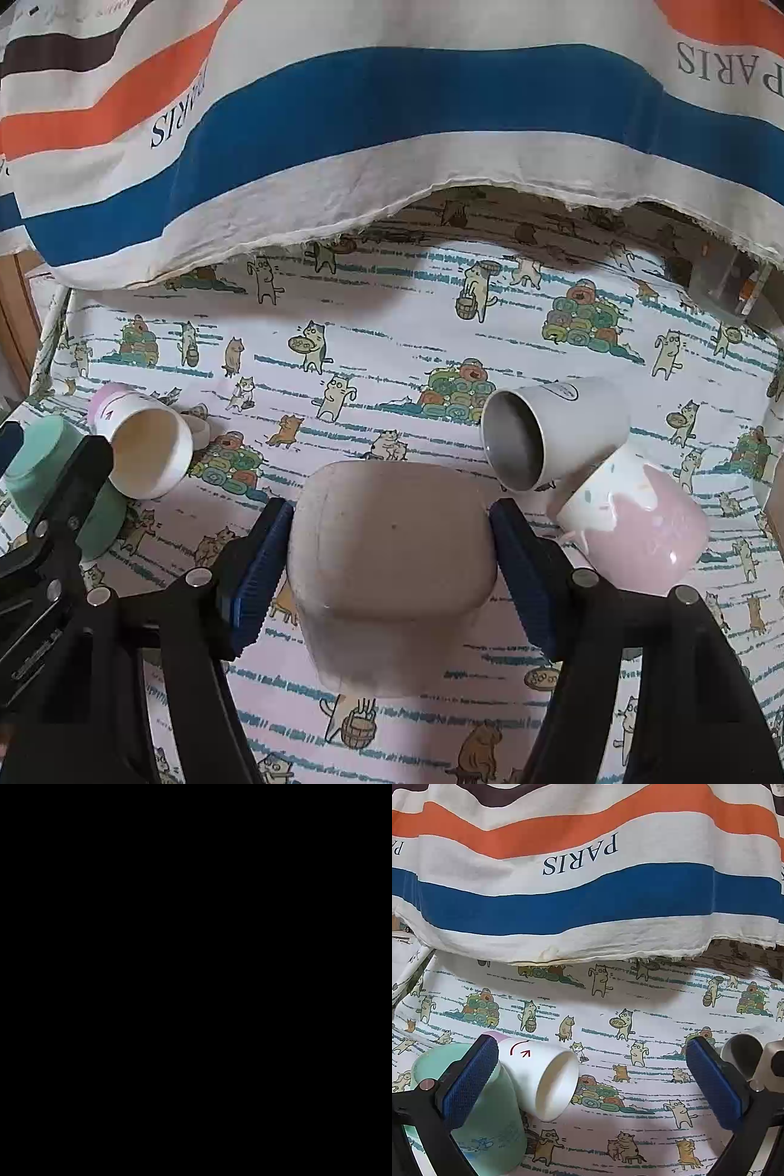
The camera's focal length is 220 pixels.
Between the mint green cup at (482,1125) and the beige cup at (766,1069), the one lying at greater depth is the beige cup.
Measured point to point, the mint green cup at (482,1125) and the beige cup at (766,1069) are 22.0 cm apart.
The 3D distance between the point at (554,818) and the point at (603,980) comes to 27.4 cm.
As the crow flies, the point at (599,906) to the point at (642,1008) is 18.6 cm.
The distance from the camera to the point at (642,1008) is 35.4 cm.
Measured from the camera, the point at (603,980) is 35.1 cm away.
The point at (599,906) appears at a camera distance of 24.5 cm.
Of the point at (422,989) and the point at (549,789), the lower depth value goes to the point at (549,789).
